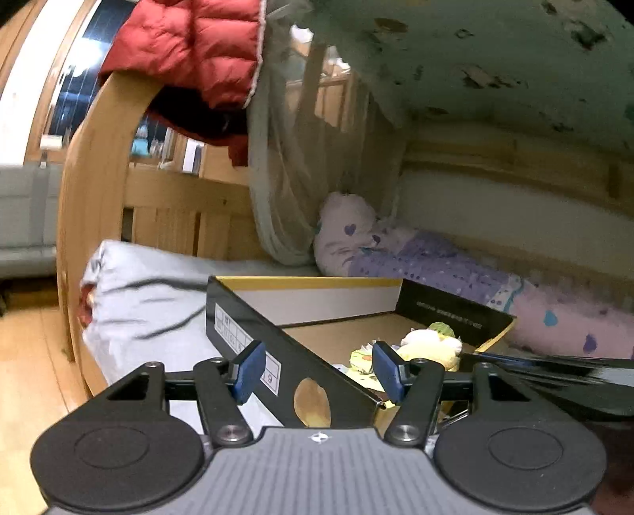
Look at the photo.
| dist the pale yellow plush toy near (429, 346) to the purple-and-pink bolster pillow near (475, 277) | 55.1 cm |
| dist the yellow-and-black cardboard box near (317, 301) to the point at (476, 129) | 139.1 cm |
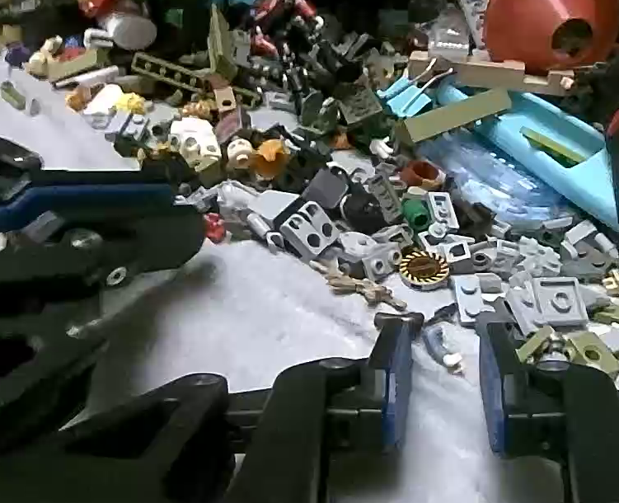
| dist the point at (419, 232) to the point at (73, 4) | 26.5 cm |
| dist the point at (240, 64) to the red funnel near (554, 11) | 15.4 cm |
